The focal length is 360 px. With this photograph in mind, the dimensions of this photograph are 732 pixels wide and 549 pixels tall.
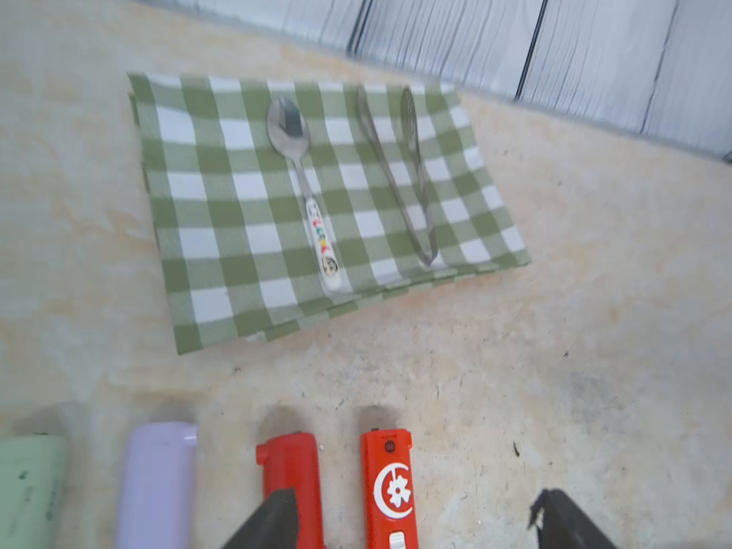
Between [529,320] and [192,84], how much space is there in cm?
36.2

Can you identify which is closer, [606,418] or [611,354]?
[606,418]

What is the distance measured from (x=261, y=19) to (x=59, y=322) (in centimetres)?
32.9

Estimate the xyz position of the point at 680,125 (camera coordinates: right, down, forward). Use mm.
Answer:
(481, -214, 512)

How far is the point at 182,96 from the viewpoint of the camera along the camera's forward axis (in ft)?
1.067

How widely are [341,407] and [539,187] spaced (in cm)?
33.4

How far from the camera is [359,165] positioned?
0.357 metres

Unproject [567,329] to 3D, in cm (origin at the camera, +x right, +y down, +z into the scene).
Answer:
(20.8, 5.3, 34.9)

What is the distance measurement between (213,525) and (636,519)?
34.6 centimetres

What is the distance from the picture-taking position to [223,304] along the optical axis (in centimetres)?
27.8

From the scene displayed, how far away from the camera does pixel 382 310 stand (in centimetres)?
31.6

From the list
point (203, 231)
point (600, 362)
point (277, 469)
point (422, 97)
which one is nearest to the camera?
point (277, 469)

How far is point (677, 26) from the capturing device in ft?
1.341

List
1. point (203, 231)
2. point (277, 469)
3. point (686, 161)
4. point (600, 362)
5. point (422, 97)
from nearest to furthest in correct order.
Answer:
point (277, 469) → point (203, 231) → point (600, 362) → point (422, 97) → point (686, 161)

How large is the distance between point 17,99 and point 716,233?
787mm

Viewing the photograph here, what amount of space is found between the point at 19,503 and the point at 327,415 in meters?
0.167

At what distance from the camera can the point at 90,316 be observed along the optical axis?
27.0 centimetres

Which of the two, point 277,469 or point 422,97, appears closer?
point 277,469

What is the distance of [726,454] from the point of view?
331 mm

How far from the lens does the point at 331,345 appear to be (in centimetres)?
29.6

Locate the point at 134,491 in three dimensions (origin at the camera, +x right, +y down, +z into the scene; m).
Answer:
(-0.128, 0.114, 0.212)

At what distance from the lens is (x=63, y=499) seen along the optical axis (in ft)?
0.745

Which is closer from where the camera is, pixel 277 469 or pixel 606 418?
pixel 277 469
